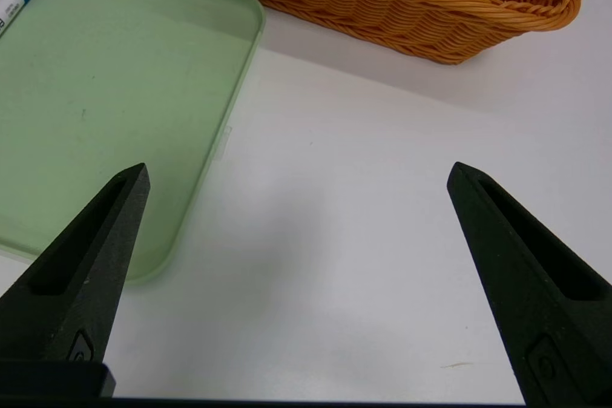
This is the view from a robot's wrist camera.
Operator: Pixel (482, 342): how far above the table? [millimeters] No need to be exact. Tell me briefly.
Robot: It's 0 millimetres up.
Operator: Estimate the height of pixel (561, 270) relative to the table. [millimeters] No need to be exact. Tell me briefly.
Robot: Its height is 193 millimetres.
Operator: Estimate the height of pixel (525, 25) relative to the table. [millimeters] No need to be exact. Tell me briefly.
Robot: Its height is 82 millimetres.
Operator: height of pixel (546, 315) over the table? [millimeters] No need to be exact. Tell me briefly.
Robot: Its height is 195 millimetres.
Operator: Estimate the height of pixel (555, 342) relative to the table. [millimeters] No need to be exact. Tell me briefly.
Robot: Its height is 196 millimetres.
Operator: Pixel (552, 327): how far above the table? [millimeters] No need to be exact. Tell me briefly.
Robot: It's 196 millimetres up.
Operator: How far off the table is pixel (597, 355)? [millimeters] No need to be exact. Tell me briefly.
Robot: Its height is 206 millimetres.
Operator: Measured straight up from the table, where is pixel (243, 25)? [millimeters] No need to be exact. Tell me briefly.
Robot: It's 0 millimetres up.
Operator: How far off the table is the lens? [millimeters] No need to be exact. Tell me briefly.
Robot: The camera is at 266 millimetres.
